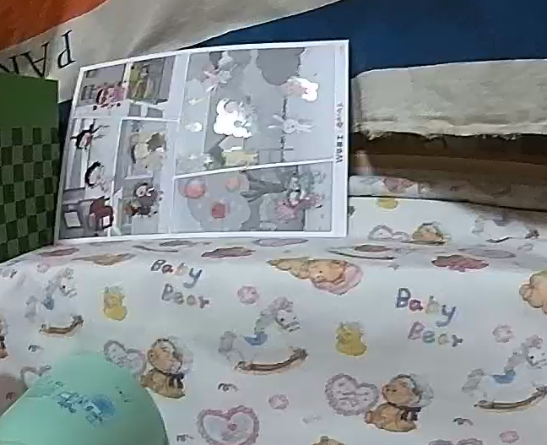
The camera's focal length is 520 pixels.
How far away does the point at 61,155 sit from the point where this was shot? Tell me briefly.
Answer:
Approximately 408 millimeters.
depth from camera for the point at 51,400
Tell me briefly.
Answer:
It's 241 millimeters away.
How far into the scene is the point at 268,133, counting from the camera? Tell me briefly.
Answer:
383 millimeters, roughly.
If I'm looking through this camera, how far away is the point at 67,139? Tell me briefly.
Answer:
It's about 409 millimeters away.
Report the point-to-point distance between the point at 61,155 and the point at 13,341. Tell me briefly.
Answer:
They're about 168 millimeters apart.
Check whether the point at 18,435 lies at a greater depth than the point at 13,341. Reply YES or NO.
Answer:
NO
